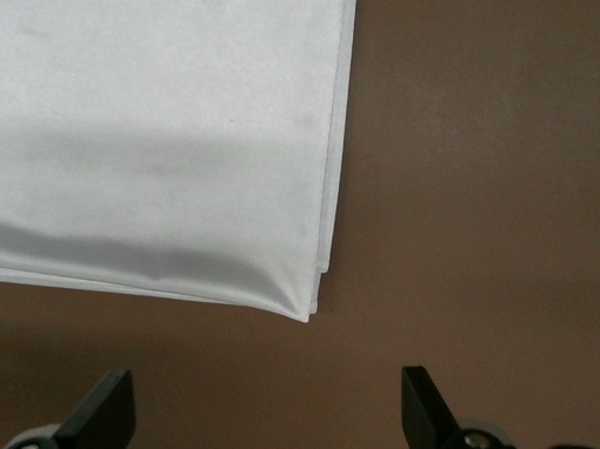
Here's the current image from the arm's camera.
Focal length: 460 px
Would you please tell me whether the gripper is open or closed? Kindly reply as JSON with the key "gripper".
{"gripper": "open"}
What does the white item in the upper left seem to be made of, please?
Thin, soft fabric
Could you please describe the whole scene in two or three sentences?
A folded white cloth lies on a plain brown surface, filling the upper left of the view with one corner pointing toward the middle. Two dark gripper fingers show at the bottom edge, one on the left and one right of centre. The rest of the surface looks empty.
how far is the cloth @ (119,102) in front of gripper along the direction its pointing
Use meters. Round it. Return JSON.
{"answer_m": 0.23}
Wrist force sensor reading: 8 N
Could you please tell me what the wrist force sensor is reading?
The wrist force sensor is reading 8 N.
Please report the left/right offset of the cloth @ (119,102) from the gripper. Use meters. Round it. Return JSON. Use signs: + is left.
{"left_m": 0.14}
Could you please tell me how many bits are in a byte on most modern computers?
Eight bits
